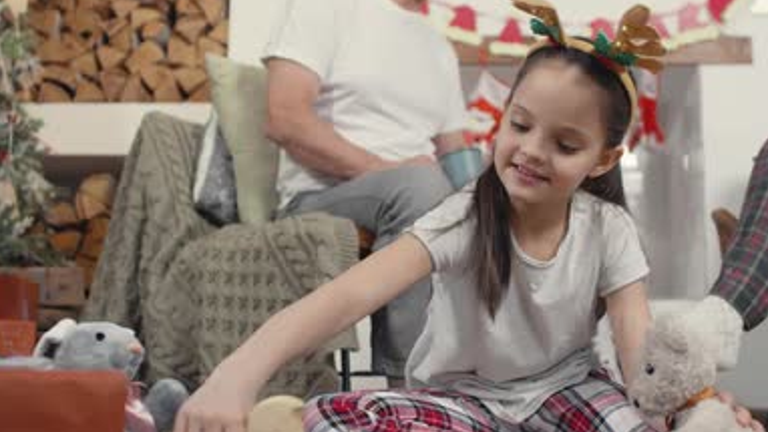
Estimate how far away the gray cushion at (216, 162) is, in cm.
222.5
